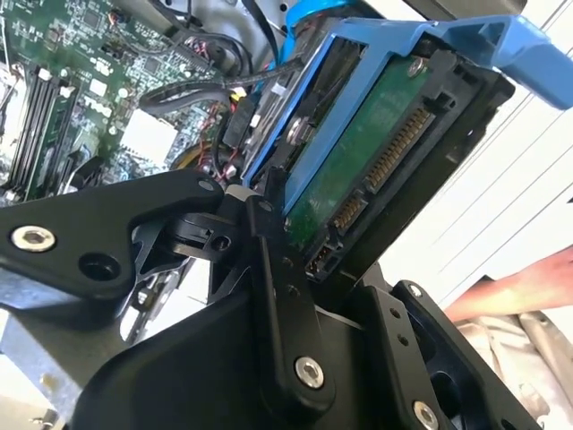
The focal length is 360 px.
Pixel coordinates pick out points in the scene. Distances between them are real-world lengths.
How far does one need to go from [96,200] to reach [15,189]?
383 mm

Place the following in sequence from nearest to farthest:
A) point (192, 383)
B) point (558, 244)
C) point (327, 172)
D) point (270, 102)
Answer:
point (192, 383) < point (327, 172) < point (270, 102) < point (558, 244)

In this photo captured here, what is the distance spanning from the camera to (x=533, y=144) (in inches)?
14.66

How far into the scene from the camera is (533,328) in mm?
670

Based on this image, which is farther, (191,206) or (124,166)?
(124,166)

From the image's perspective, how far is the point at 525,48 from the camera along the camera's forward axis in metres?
0.07

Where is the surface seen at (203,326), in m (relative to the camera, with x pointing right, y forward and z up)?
(-0.017, 0.072, -0.023)

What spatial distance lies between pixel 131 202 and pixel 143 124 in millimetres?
292

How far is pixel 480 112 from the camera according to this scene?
3.34 inches

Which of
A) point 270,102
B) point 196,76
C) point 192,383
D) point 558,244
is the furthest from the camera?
point 558,244

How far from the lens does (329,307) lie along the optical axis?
11.4 centimetres

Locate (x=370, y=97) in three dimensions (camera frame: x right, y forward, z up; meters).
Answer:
(0.028, 0.117, 0.039)

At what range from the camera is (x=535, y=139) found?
0.37 meters

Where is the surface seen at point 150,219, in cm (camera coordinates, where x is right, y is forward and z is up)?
(-3.3, 8.8, -0.1)

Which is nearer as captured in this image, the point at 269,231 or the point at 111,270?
the point at 111,270

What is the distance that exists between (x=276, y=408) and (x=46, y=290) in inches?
1.77

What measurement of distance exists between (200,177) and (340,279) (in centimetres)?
5.4

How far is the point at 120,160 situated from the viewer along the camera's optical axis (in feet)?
1.21

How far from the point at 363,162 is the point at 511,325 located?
0.72 meters

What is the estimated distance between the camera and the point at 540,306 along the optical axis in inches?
22.99

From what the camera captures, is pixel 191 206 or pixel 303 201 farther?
pixel 303 201

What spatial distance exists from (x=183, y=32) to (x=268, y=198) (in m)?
0.25

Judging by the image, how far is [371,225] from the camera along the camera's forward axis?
102 mm
